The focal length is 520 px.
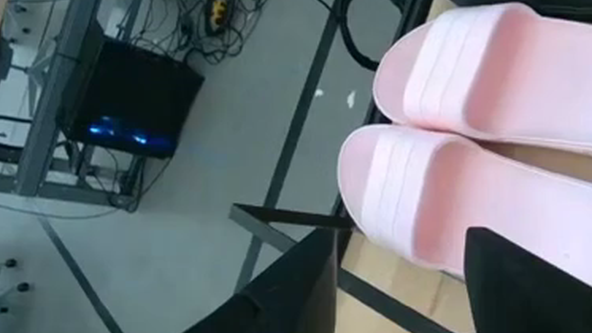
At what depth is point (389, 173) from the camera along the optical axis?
0.38m

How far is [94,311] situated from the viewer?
9.406ft

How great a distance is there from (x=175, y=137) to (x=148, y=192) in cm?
35.0

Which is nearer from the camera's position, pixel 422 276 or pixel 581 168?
pixel 581 168

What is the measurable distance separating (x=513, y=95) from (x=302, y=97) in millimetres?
1634

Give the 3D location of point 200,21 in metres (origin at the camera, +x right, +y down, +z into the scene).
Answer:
(-0.457, -0.711, 2.580)

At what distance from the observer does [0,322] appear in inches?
146.06

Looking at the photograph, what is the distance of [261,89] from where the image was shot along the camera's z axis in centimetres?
214.6

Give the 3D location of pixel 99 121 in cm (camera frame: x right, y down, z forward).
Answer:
(-84.1, -19.6, 233.2)

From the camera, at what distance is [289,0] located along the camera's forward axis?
83.45 inches

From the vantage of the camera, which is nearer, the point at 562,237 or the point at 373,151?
the point at 562,237

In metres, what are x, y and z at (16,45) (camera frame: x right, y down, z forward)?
(-1.295, -0.569, 2.558)

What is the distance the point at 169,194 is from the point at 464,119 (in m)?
2.32

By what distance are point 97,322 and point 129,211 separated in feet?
2.00

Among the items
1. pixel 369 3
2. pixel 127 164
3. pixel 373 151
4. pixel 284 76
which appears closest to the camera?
pixel 373 151

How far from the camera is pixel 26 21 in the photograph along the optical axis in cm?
250.1

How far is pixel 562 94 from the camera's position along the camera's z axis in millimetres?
314

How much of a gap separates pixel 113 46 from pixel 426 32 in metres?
2.09

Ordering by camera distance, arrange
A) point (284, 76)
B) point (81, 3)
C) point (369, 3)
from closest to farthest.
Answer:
point (369, 3) → point (284, 76) → point (81, 3)

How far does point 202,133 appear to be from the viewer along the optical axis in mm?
2414

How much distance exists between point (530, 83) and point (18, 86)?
2.94 m

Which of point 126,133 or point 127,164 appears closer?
point 126,133

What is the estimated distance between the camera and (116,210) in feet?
9.54
